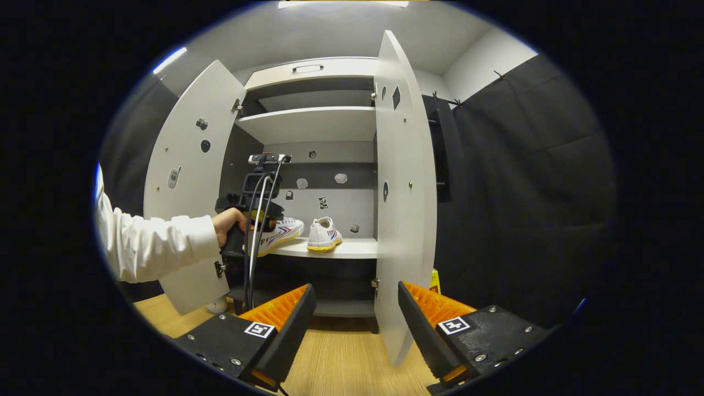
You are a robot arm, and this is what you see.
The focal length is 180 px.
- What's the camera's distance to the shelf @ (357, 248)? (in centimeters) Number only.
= 47.8
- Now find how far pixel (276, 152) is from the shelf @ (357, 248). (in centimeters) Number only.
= 58.9
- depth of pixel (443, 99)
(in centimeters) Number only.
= 91.5
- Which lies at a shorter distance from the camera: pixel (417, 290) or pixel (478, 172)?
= pixel (417, 290)
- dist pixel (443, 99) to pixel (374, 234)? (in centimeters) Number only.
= 112.8
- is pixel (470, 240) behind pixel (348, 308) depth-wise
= Yes
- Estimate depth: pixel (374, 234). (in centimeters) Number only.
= 66.0
